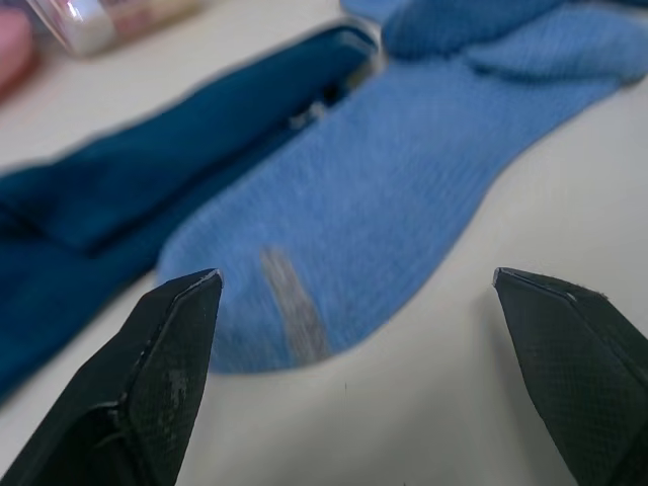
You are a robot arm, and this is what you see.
| camera range to the surface at 599,466 (centimeters) | 6.3 |
| the surface at 421,221 depth (centimeters) | 13.1 |
| camera-to-surface at 407,196 distance (centimeters) | 13.8 |
| the surface at 319,423 depth from viewpoint (centimeters) | 9.8 |
| deeper of the surface at 196,336 and the surface at 259,406 | surface at 259,406 |
| sensor-to-surface at 293,329 distance (centimeters) | 11.2 |
